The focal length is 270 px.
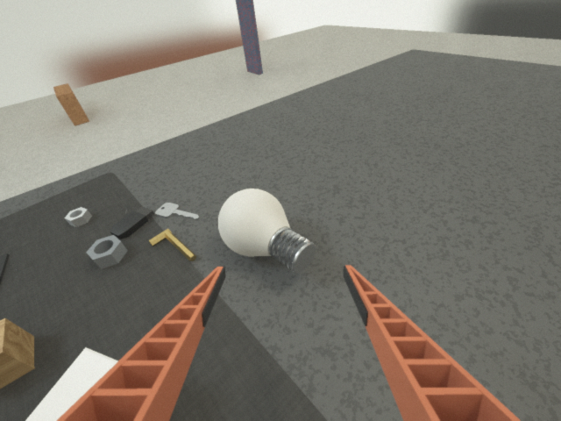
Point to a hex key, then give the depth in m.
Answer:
[174, 242], 0.251 m

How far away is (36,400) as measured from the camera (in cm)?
16.9

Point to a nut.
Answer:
(109, 256)

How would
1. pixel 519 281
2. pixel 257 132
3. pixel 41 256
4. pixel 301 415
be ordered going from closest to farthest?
pixel 301 415 → pixel 519 281 → pixel 41 256 → pixel 257 132

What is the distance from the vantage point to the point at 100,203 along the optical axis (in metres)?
0.32

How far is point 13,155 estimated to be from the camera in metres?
2.12

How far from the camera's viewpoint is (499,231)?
231 mm

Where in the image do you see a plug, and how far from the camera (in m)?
(131, 223), 0.275 m

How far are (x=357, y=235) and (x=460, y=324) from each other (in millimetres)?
97

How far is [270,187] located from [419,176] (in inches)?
6.52

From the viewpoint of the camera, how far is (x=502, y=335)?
170 millimetres

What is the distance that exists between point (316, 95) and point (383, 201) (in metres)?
0.33

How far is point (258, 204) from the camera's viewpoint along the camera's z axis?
0.21m

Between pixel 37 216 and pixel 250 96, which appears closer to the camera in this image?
pixel 37 216

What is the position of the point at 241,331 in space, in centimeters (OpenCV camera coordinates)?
(-2.7, 8.4, 18.8)

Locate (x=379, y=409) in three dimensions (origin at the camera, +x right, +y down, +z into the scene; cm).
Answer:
(5.4, 10.9, 14.8)

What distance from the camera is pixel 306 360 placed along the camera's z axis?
17.0cm

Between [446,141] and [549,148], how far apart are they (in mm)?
105

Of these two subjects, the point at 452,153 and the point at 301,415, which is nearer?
the point at 301,415

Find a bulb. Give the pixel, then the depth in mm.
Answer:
(263,230), 200 mm

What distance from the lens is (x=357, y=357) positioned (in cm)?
16.9
